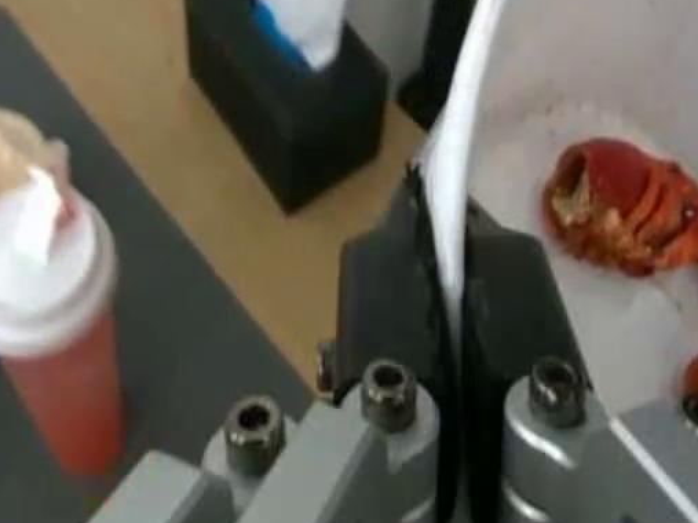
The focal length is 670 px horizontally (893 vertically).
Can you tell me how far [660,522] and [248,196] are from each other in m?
0.642

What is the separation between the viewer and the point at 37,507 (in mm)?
526

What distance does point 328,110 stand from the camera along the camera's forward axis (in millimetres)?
642

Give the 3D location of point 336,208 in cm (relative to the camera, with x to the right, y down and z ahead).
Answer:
(-1.2, -4.2, 69.8)

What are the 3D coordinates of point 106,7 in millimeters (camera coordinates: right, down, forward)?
(-293, -232, 808)

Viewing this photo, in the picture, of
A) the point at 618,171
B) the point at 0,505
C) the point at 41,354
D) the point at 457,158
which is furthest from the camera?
the point at 0,505

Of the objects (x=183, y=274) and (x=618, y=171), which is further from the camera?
(x=183, y=274)

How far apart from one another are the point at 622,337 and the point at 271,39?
539 millimetres

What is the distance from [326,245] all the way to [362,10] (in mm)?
313

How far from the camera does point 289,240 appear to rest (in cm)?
67.2

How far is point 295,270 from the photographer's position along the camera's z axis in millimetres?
658

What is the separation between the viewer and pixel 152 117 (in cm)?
73.4

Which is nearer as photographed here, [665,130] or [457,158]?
[457,158]

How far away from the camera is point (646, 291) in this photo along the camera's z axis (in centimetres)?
20.7

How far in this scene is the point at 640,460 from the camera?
2.85 inches

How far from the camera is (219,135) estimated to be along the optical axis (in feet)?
2.409

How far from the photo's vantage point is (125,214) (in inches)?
26.11

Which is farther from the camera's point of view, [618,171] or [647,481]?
[618,171]

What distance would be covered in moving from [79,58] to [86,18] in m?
0.055

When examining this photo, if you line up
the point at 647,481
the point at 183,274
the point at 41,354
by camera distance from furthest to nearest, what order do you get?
the point at 183,274 > the point at 41,354 > the point at 647,481

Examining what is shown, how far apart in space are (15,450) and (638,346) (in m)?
0.498

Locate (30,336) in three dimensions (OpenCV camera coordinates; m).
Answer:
(-0.181, 0.032, 0.387)

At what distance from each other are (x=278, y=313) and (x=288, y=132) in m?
0.127
